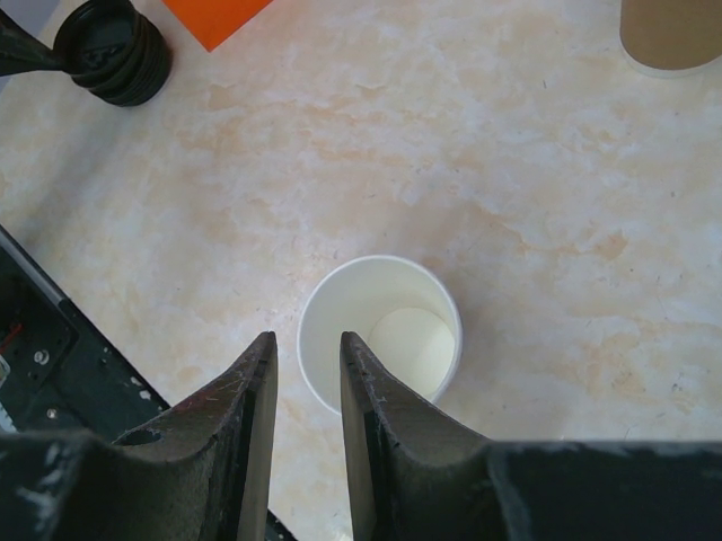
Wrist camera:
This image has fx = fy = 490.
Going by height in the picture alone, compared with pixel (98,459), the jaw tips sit higher.
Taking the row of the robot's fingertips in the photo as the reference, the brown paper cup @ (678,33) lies above it.
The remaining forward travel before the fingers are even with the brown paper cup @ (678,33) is 19.6cm.
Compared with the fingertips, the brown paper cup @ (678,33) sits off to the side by 20.4cm to the right.
